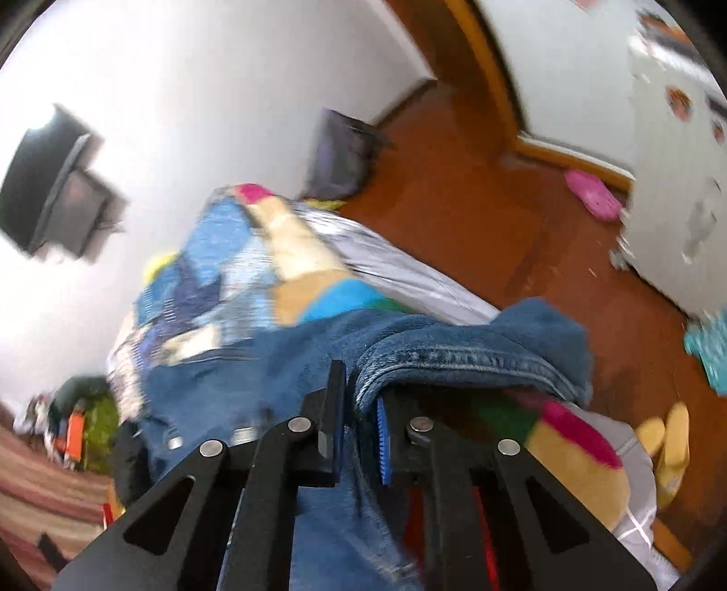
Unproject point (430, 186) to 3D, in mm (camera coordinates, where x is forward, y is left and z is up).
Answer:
(1103, -283, 457)

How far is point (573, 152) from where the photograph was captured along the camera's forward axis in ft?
2.173

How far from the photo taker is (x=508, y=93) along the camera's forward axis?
668 millimetres

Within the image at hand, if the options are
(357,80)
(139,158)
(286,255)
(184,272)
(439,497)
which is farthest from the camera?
(357,80)

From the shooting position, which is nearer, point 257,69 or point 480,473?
point 480,473

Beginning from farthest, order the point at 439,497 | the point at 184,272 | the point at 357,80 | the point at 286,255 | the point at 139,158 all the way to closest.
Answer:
the point at 357,80, the point at 139,158, the point at 184,272, the point at 286,255, the point at 439,497

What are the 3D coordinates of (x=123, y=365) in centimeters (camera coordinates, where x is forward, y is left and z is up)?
(60.0, 71.8, -20.6)

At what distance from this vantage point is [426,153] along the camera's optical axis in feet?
4.026

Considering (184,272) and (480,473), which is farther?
(184,272)

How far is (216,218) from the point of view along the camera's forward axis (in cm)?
68.5

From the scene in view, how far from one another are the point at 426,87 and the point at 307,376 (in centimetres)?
212.5

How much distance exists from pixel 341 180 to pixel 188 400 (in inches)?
47.23

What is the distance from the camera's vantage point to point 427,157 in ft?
3.962

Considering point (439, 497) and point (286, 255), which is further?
point (286, 255)

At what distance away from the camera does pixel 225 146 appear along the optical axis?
1.162 meters

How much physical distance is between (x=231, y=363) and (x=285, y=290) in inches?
4.62

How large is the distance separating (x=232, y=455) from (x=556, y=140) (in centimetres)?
112.0

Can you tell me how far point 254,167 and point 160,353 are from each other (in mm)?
1181

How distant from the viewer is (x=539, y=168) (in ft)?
2.709

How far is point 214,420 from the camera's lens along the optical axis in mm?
255

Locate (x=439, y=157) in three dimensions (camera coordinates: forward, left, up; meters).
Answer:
(1.164, -0.355, 0.639)

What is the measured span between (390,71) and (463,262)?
1.462 m

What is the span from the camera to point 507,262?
76.8 centimetres
